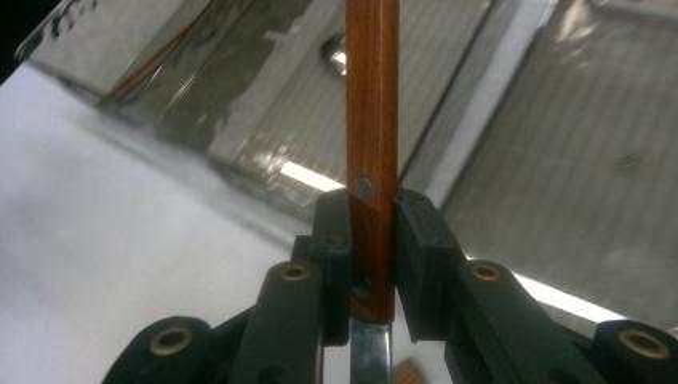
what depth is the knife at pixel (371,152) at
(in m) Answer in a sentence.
From where the picture was taken, the knife at pixel (371,152) is about 0.089 m away.
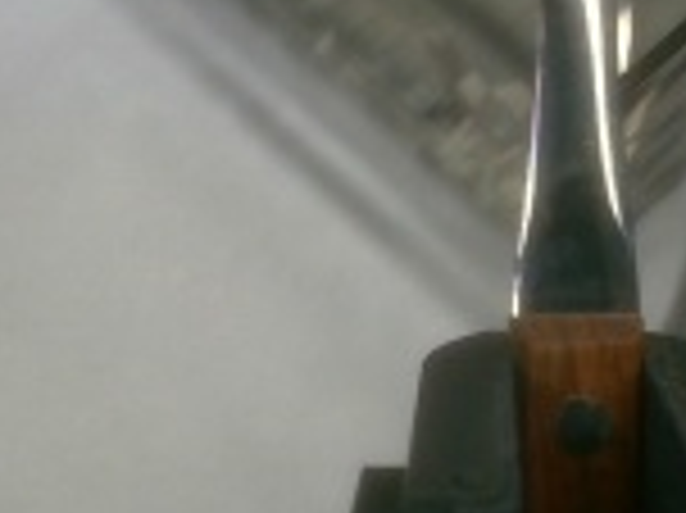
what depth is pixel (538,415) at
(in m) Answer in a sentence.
From where the picture was taken, pixel (538,415) is about 0.084 m away.
